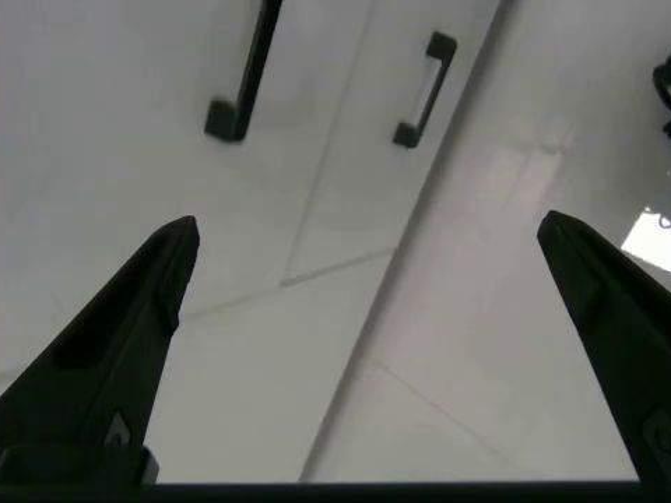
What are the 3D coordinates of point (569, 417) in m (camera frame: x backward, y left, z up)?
(-0.606, -0.310, -0.220)

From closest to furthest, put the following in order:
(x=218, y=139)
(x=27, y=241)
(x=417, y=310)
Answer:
1. (x=27, y=241)
2. (x=218, y=139)
3. (x=417, y=310)

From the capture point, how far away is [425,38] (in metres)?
0.37

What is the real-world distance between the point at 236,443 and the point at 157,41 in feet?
1.24

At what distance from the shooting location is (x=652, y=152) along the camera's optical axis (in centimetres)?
50.4

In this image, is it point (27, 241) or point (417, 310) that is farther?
point (417, 310)

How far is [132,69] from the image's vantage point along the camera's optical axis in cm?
21.6

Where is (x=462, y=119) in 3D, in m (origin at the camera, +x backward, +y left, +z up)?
(-0.488, -0.132, 0.139)

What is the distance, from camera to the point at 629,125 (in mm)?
508

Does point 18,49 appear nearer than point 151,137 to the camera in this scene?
Yes

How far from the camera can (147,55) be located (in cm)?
21.8

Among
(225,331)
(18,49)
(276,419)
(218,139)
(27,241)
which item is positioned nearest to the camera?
(18,49)

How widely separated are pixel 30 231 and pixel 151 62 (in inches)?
3.86

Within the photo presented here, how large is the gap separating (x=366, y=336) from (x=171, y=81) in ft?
1.31

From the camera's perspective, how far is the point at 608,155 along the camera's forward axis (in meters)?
0.52

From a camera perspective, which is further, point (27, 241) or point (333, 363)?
point (333, 363)

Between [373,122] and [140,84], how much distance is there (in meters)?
0.20

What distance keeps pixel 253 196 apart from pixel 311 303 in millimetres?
150

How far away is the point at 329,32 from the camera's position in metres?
0.30

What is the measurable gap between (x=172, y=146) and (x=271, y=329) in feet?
0.66

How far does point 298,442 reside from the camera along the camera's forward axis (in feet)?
1.87

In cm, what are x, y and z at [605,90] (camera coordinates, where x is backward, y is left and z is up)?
(-51.2, -30.0, 17.9)

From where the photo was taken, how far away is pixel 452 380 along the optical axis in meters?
0.68
